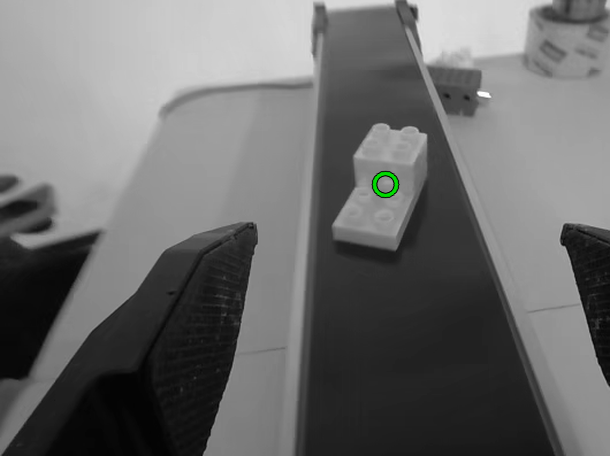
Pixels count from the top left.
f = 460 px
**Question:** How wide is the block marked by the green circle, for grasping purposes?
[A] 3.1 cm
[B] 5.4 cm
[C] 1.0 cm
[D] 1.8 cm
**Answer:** A

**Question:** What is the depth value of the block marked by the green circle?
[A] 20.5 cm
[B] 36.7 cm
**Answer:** A

